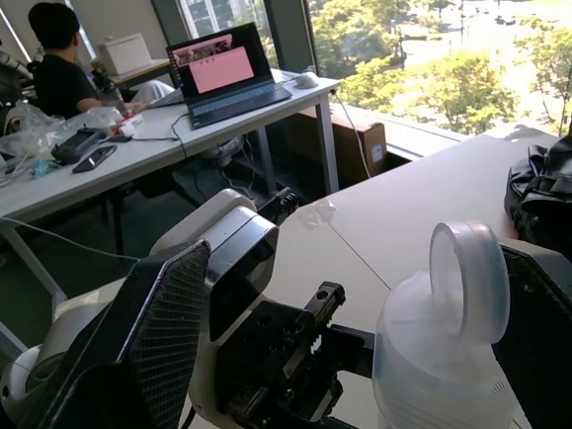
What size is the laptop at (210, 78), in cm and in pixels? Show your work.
Actual span ≈ 23.6 cm
Edge pixels: (181, 88), (266, 60)
Apparent span = sqrt((266 - 181)^2 + (88 - 60)^2) = 89 px
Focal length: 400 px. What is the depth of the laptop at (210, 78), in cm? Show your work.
Distance = focal length * actual span / apparent span = 400 * 23.6 / 89 = 106.1 cm
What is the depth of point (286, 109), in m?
1.011
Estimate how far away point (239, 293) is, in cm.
14.0
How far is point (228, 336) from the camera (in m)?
0.148
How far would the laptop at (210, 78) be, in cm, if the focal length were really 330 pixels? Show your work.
Distance = focal length * actual span / apparent span = 330 * 23.6 / 89 = 87.5 cm
